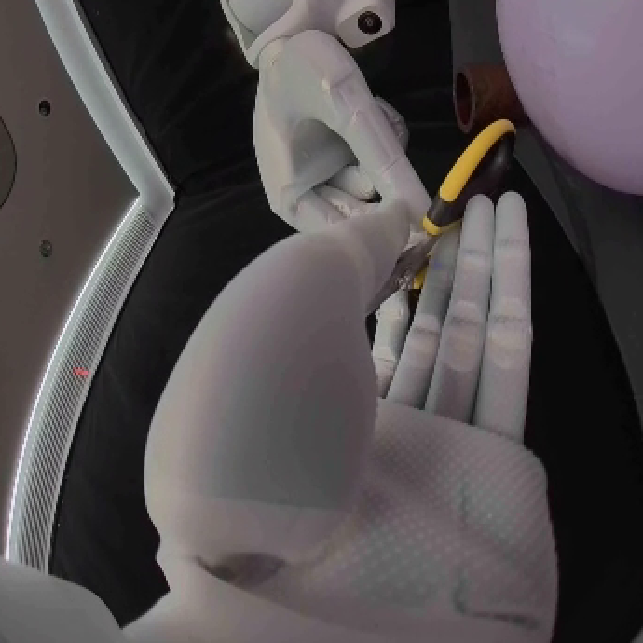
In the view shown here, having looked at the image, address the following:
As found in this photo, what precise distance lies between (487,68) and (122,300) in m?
1.64

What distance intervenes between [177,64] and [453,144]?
1401mm

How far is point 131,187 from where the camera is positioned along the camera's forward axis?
3.904ft

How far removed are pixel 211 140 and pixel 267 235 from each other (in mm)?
769

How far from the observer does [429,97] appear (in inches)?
35.82

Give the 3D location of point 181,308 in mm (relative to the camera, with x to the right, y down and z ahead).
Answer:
(-589, -31, 973)

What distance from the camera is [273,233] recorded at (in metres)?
0.98

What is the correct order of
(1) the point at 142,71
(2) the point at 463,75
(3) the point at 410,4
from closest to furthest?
(2) the point at 463,75 < (3) the point at 410,4 < (1) the point at 142,71

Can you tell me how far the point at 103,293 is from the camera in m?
1.05

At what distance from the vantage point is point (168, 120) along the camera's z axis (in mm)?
1144

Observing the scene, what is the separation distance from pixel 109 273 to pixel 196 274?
60.9 centimetres

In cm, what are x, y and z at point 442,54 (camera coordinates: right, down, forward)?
(53.8, -91.2, 76.6)

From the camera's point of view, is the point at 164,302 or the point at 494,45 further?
the point at 164,302

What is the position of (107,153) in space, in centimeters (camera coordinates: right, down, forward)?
(-123.4, -70.8, 99.2)

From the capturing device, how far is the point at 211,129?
1202mm

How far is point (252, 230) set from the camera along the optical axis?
1.04 metres

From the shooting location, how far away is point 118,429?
786 millimetres

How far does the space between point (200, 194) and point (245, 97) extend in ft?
1.98

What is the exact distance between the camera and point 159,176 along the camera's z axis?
1365mm

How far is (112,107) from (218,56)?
718 millimetres

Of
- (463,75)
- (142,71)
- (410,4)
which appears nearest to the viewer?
(463,75)

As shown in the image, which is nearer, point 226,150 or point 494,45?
point 494,45
